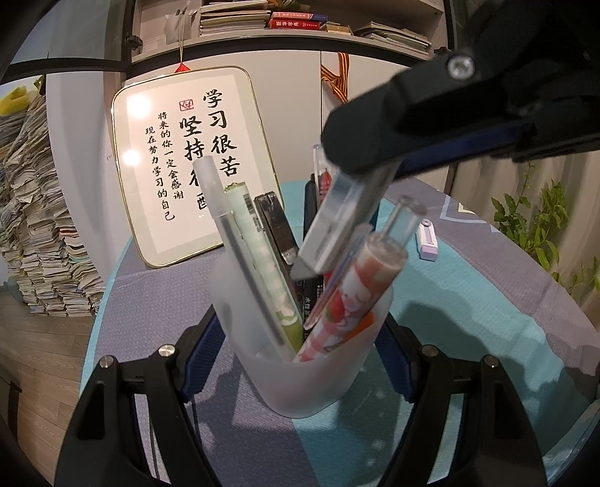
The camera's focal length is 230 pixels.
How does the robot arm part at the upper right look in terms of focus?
Somewhat blurry

The frosted pen cup at 319,374 and the spot at pixel 222,354: distance? Give it in cm.
Approximately 10.3 centimetres

the depth at the frosted pen cup at 319,374? Give it in cm.
Approximately 7.9 centimetres

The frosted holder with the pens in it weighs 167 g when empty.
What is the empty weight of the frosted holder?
167 g

Given the spot at pixel 222,354 and the spot at pixel 171,171, return the one farther from the camera.
The spot at pixel 171,171

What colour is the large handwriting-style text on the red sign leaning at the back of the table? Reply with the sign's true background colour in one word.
White

Report the depth value at the spot at pixel 404,338. Give it in cm.
Approximately 8.1 centimetres

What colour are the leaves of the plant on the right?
The leaves are green.

